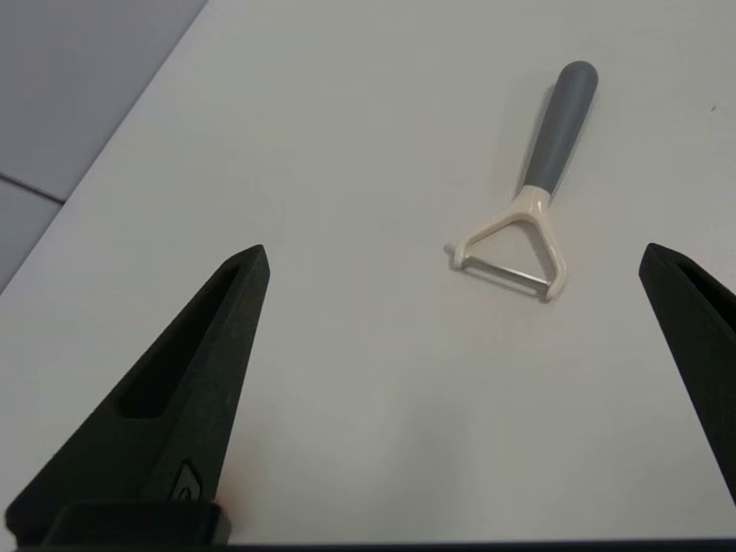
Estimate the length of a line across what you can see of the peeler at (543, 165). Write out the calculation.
True size ≈ 13.4 cm
Edge pixels: (505, 277), (579, 61)
Size in pixels = √((579 − 505)² + (277 − 61)²) = 228 px
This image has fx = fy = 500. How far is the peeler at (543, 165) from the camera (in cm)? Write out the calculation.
Depth = focal length × true size ÷ size in pixels = 500 × 13.4 ÷ 228 = 29.4 cm
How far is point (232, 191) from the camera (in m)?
0.352
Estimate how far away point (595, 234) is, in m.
0.289
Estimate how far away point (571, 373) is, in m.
0.274
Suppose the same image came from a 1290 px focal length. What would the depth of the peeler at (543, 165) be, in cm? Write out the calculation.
Depth = focal length × true size ÷ size in pixels = 1290 × 13.4 ÷ 228 = 75.8 cm
